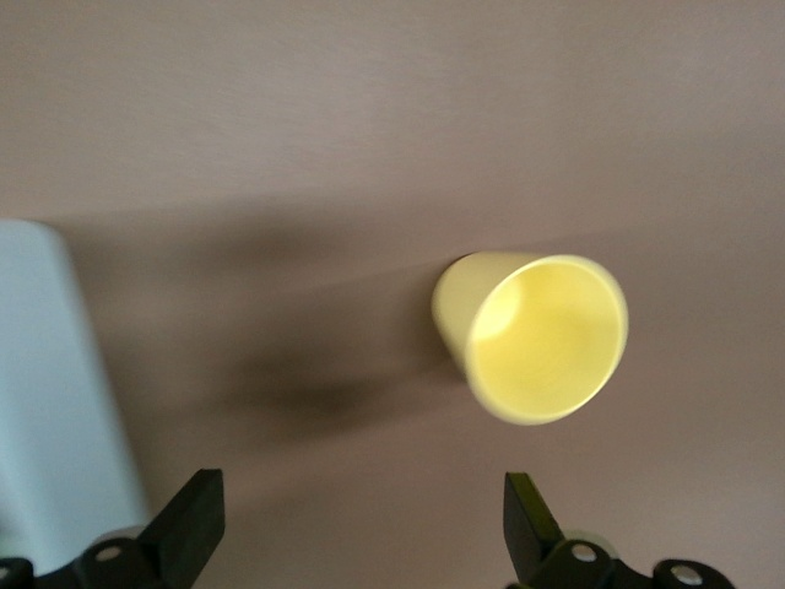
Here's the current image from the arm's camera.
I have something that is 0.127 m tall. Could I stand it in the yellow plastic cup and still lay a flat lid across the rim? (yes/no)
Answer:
No.
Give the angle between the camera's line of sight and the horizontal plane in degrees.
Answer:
71 deg.
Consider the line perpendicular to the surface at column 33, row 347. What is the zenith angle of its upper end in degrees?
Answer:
1 deg.
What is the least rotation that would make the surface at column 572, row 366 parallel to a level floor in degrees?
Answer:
78 deg.
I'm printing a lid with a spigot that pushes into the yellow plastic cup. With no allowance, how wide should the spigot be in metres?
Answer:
0.074 m.
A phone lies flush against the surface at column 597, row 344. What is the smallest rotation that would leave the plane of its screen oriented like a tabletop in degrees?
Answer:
76 deg.
